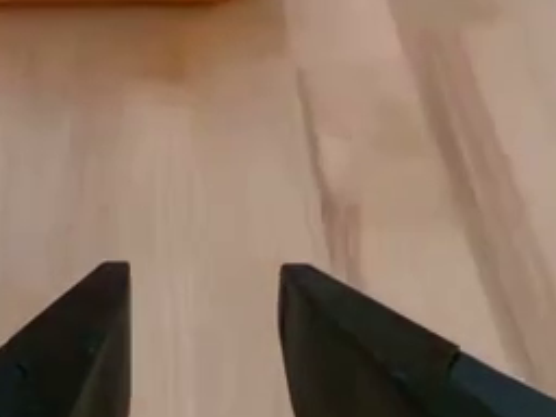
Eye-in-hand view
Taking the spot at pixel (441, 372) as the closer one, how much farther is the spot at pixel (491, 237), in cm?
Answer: The gap is 18.8 centimetres.
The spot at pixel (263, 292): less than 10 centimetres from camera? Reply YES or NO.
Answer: NO
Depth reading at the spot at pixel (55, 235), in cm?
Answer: That's 25.3 centimetres.
